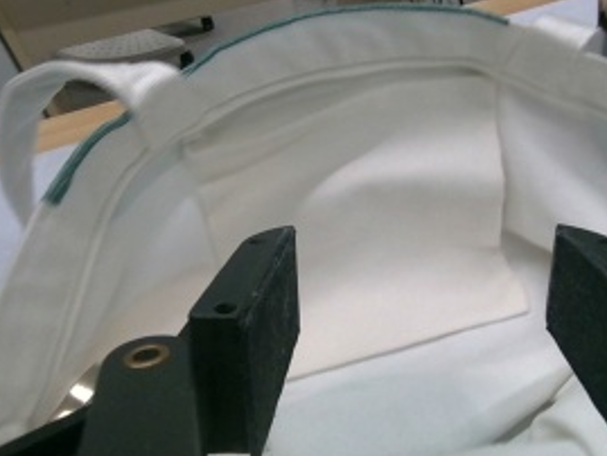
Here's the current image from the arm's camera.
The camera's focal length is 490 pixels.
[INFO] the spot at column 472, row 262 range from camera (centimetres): 24.0
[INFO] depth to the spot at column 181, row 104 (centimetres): 19.5
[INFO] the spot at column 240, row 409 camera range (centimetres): 7.4
